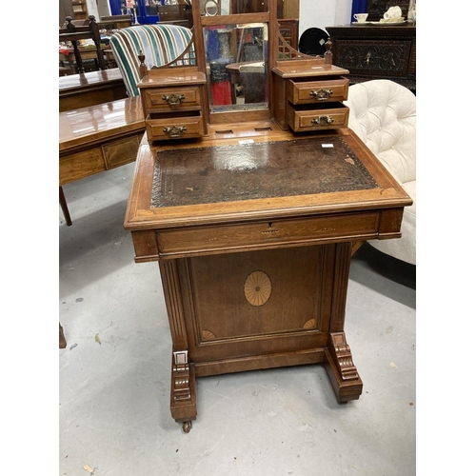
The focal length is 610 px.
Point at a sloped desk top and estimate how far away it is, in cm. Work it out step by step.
Location: (259, 187)
Edge pixels: (130, 192), (393, 181)
Size in pixels = sqrt((393 - 130)**2 + (192 - 181)**2) = 263 px
True size ~ 52.6 cm
Distance from the camera = focal length * true size / size in pixels = 610 * 52.6 / 263 = 122.0 cm
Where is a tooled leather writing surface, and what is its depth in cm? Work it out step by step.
Location: (257, 171)
Edge pixels: (154, 179), (364, 166)
Size in pixels = sqrt((364 - 154)**2 + (179 - 166)**2) = 210 px
True size ~ 43.4 cm
Distance from the camera = focal length * true size / size in pixels = 610 * 43.4 / 210 = 126.1 cm
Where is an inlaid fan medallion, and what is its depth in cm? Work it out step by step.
Location: (257, 288)
Edge pixels: (256, 305), (259, 271)
Size in pixels = sqrt((259 - 256)**2 + (305 - 271)**2) = 34 px
True size ~ 8.0 cm
Distance from the camera = focal length * true size / size in pixels = 610 * 8.0 / 34 = 143.5 cm
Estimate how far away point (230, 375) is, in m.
1.574
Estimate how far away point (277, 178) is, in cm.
122.8
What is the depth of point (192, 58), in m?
1.428
